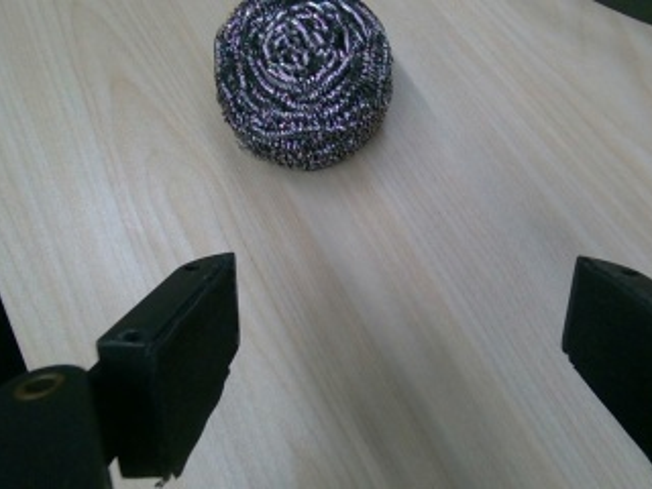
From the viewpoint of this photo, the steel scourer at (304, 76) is 13.6 cm away.
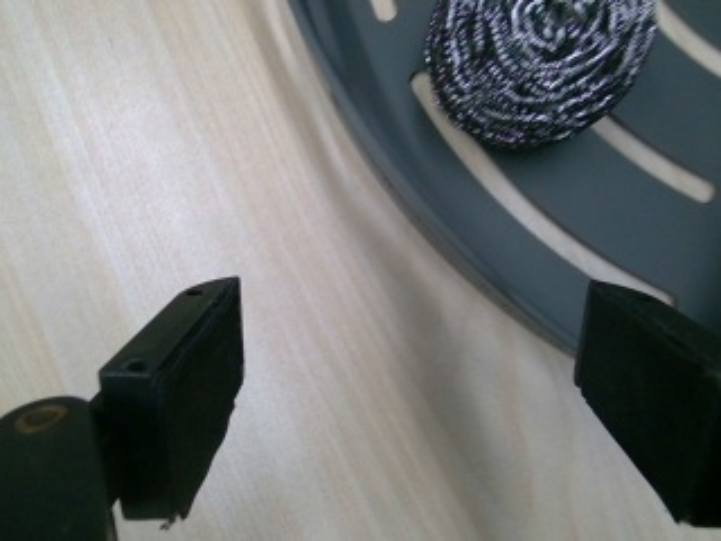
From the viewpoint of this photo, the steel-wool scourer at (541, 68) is 13.0 cm away.
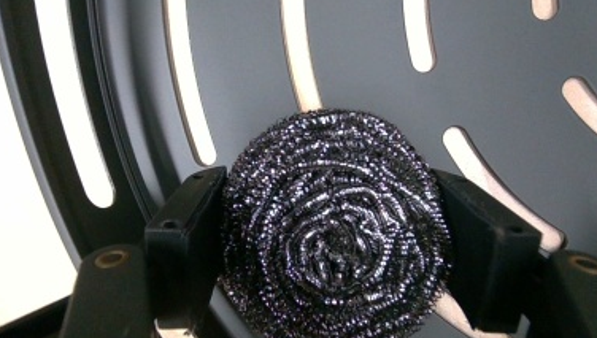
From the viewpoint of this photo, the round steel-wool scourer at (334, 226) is 6.7 cm away.
